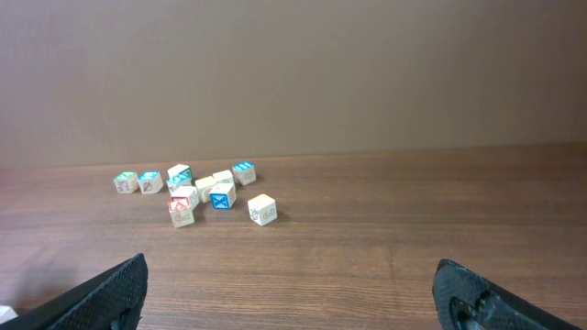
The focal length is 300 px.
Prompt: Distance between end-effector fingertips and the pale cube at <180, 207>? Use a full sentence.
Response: Distance from the claw tips to the pale cube at <180, 207> is estimated at 379 mm.

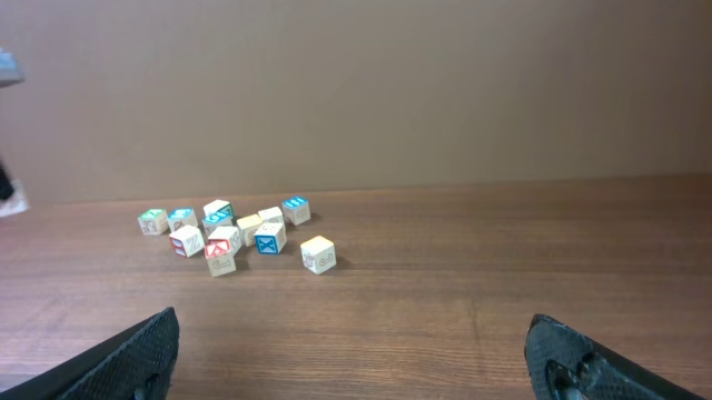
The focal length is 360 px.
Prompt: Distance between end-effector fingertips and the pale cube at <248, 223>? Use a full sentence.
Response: Distance from the claw tips to the pale cube at <248, 223> is estimated at 415 mm.

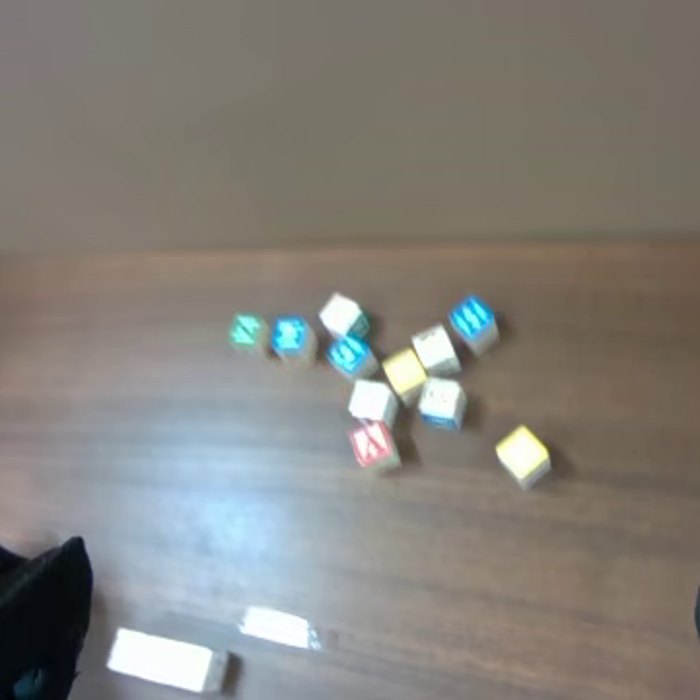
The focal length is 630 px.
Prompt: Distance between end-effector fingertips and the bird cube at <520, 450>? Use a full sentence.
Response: Distance from the claw tips to the bird cube at <520, 450> is estimated at 415 mm.

